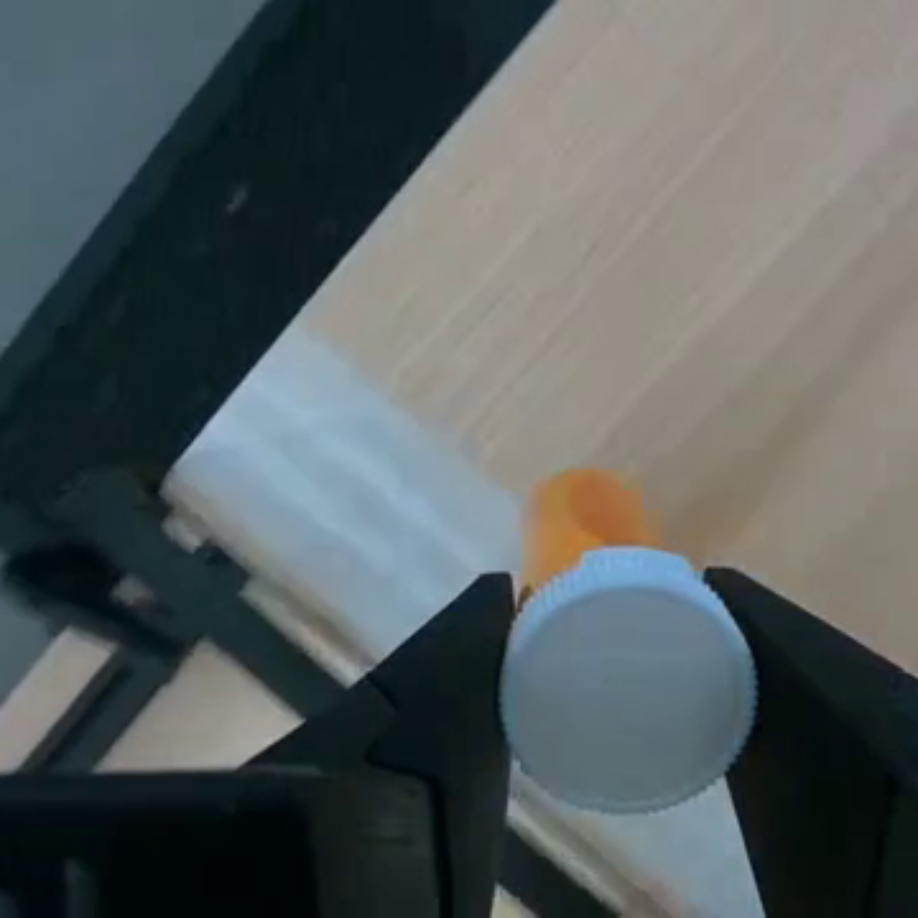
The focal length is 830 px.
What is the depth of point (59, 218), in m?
1.136
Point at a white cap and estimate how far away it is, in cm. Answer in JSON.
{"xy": [631, 684], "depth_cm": 8.3}
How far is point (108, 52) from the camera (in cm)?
112.1
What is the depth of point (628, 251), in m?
0.175
